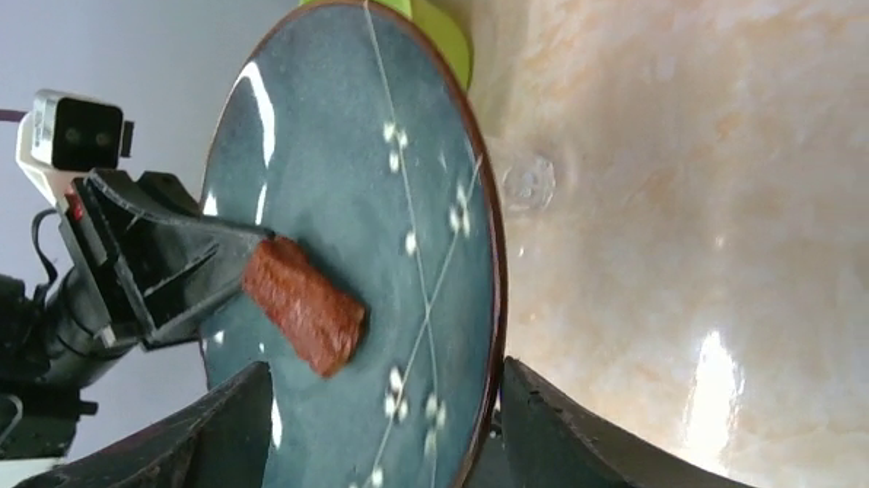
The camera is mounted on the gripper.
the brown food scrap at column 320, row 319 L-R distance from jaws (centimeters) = left by 2.7
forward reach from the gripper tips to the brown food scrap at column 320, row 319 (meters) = 0.053
